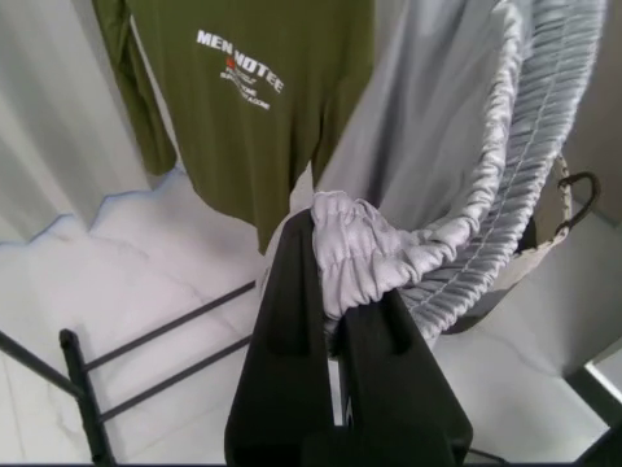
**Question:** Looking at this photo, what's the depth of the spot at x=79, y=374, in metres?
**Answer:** 1.002 metres

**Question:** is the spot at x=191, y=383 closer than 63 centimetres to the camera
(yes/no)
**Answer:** no

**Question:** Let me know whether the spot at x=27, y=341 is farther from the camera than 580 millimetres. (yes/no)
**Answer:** yes

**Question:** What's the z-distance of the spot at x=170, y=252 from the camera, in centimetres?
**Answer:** 125.6 centimetres

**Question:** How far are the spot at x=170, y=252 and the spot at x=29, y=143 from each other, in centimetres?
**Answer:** 47.3 centimetres

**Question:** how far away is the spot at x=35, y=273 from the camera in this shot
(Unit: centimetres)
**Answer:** 119.0 centimetres

